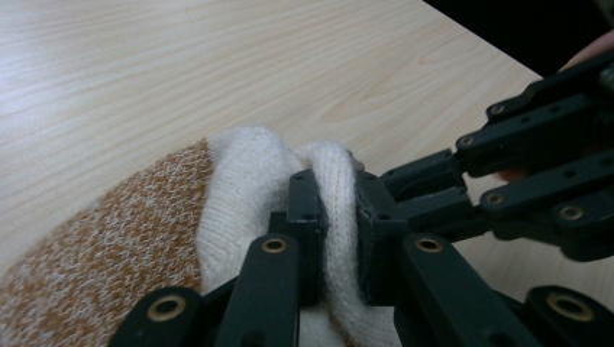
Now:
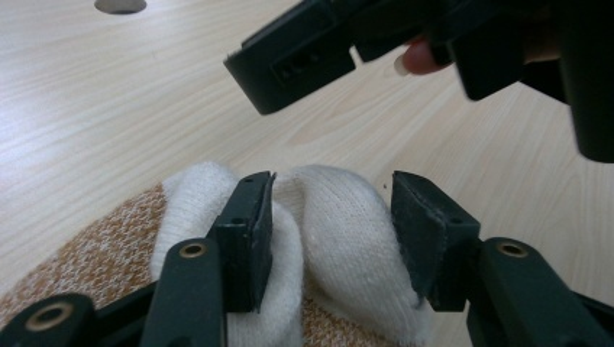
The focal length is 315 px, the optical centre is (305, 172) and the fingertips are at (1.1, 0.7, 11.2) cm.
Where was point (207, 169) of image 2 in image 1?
[260, 138]
